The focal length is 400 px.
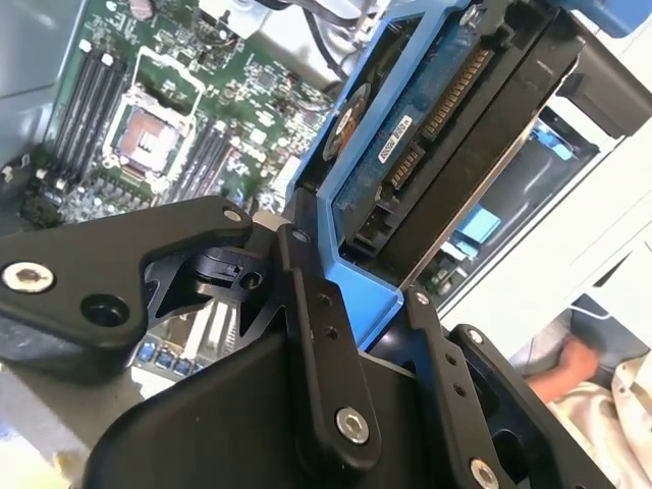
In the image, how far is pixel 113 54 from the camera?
1.250 ft

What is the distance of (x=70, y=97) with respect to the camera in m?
0.396

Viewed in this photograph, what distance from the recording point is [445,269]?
1.227 ft

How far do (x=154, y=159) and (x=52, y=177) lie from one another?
0.111 m

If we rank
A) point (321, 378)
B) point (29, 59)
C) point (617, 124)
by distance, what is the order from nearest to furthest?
point (321, 378)
point (617, 124)
point (29, 59)

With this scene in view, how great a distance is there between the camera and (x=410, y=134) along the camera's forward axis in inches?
4.71

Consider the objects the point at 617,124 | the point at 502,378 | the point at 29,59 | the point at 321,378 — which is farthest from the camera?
the point at 29,59

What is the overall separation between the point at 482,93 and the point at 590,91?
8.78 inches

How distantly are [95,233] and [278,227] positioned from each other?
5.3cm

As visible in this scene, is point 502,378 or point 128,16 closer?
point 502,378

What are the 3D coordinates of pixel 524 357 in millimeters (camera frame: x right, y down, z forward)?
(511, 291, 1028)

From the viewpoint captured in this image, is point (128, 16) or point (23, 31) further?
point (128, 16)

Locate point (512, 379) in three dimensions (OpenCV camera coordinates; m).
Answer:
(0.048, 0.035, 0.103)

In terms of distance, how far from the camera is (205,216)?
0.327 feet

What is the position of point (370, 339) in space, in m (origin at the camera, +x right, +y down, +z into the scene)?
(0.014, 0.029, 0.122)

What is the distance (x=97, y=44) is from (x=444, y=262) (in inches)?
15.13

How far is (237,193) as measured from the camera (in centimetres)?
45.7

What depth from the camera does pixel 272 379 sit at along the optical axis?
7.4cm

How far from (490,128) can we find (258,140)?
0.347m

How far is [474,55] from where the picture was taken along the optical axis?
0.358ft

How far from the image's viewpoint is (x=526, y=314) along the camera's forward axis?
597mm

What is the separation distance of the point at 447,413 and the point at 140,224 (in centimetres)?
7.4

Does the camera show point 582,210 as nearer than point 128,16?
No
